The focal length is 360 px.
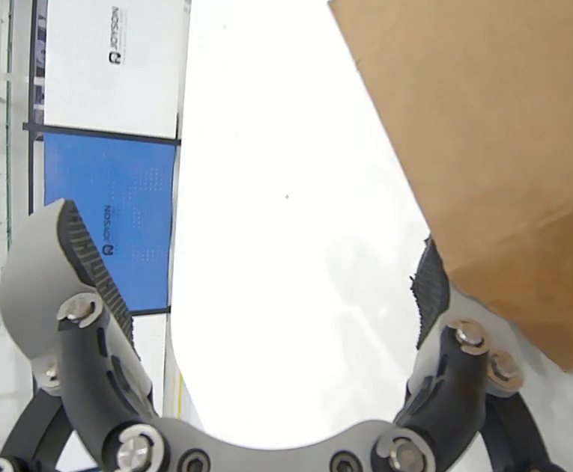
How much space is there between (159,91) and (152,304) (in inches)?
58.61

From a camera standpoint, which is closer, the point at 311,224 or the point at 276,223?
the point at 311,224

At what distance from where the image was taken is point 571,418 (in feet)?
0.283

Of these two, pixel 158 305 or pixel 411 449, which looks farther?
pixel 158 305

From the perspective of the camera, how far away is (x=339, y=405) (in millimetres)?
166

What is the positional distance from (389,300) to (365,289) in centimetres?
1.4

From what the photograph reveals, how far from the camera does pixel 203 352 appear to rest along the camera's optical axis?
339mm

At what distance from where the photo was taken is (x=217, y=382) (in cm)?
30.0

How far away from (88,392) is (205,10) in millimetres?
395

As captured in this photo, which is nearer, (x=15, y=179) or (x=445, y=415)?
(x=445, y=415)

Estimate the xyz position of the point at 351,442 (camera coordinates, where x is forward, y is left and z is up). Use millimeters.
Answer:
(66, -12, -37)

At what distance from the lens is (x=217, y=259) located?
312 mm

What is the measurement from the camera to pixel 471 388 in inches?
3.00

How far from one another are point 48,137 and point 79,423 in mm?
2623

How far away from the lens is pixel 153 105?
7.732ft

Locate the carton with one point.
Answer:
(559, 99)

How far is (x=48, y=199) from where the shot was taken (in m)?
2.177

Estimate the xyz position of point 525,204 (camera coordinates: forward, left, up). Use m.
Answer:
(0.088, -0.058, 0.008)
